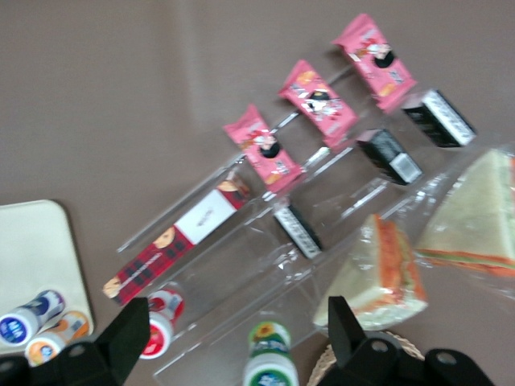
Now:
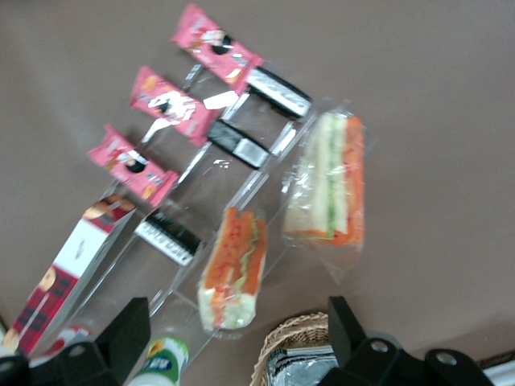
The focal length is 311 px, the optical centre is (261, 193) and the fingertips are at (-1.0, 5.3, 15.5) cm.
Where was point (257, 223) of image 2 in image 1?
[401, 235]
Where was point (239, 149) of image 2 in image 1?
[396, 161]
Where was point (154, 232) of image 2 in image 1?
[292, 219]
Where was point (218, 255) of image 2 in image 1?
[381, 257]
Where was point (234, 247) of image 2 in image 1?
[390, 253]
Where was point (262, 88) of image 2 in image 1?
[436, 111]
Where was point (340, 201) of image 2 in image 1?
out of view
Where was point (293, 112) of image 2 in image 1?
[455, 140]
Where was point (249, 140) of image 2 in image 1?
[407, 155]
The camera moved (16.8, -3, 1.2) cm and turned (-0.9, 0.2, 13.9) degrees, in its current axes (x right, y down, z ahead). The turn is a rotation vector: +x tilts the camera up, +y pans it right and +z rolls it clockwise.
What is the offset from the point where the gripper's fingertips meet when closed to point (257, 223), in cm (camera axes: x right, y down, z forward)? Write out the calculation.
Same point in image 1: (401, 235)
Lens distortion: small
With the camera's turn undone = (401, 235) rotated by (0.9, -0.2, -13.9) degrees = (405, 195)
Disparity in x = 405 - 257 = 148 px
Pixels from centre = 405 - 261 = 144 px
Depth = (focal length · move right - pixels from centre · move ahead) / disparity = (311 · 16.8 - 144 · 1.2) / 148 = (5224.8 - 172.8) / 148 = 5052 / 148 = 34.1 cm
Right of the camera ≈ -0.3 cm
Down from the camera ≈ 3.4 cm
From the fingertips = (right, down, depth) - fingertips = (-0.3, 3.4, 34.1) - (-1.0, 5.3, 15.5) = (0.7, -1.9, 18.6) cm
Between the fingers? no
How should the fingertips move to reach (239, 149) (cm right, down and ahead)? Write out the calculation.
Same point in image 1: (396, 161)
Lens distortion: small
With the camera's turn undone = (396, 161) rotated by (0.9, -0.2, -13.9) degrees = (383, 125)
Disparity in x = 383 - 239 = 144 px
Pixels from centre = 383 - 261 = 122 px
Depth = (focal length · move right - pixels from centre · move ahead) / disparity = (311 · 16.8 - 122 · 1.2) / 144 = (5224.8 - 146.4) / 144 = 5078.4 / 144 = 35.3 cm
Right of the camera = (x - centre x) · depth / focal length = (239 - 261) · 35.3 / 311 = -2.5 cm
Down from the camera = (y - centre y) · depth / focal length = (149 - 193) · 35.3 / 311 = -5.0 cm
From the fingertips = (right, down, depth) - fingertips = (-2.5, -5.0, 35.3) - (-1.0, 5.3, 15.5) = (-1.5, -10.3, 19.8) cm
Between the fingers? no
